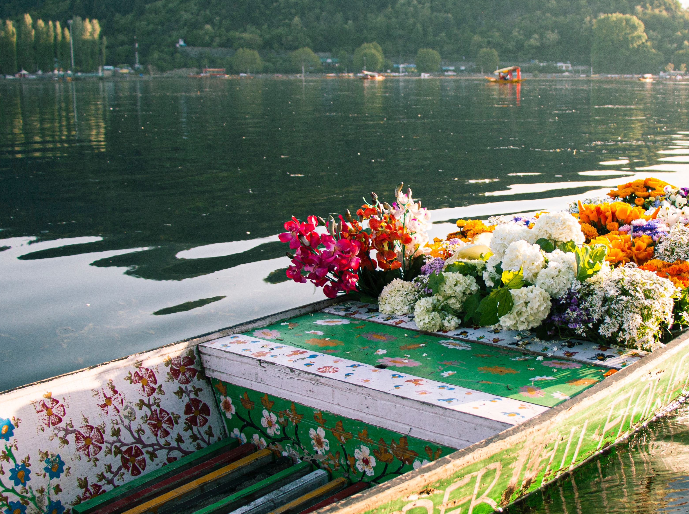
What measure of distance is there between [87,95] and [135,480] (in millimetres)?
78828

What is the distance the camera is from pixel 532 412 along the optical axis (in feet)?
14.3

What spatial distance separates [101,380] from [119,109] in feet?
169

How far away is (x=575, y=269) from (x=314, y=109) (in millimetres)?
49840

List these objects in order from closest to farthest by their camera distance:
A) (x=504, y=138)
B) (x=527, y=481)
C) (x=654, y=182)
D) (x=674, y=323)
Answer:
(x=527, y=481)
(x=674, y=323)
(x=654, y=182)
(x=504, y=138)

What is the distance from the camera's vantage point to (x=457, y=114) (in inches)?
1905

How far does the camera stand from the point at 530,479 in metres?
4.40

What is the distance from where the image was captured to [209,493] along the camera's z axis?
15.7 ft

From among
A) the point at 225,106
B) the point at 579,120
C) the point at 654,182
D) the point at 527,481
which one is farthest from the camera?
the point at 225,106

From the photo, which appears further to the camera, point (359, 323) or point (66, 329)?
point (66, 329)

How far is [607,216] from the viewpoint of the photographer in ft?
24.6

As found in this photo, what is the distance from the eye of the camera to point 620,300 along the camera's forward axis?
530 centimetres

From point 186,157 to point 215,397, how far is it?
20.7 metres

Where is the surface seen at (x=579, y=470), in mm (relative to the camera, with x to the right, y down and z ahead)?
(1670, 1523, 5097)

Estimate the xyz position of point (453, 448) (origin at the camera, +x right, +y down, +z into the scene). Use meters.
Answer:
(0.65, 1.15, 4.36)

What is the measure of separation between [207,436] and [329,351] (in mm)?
1074

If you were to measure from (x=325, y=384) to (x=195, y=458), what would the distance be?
1.16 metres

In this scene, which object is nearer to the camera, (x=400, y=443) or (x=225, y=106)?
(x=400, y=443)

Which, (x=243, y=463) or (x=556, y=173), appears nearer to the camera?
(x=243, y=463)

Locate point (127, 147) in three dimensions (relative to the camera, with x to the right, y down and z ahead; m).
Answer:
(-8.00, -4.06, 28.42)

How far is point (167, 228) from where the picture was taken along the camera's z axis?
570 inches

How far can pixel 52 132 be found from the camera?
1361 inches

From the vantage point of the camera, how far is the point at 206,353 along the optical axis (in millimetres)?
5376
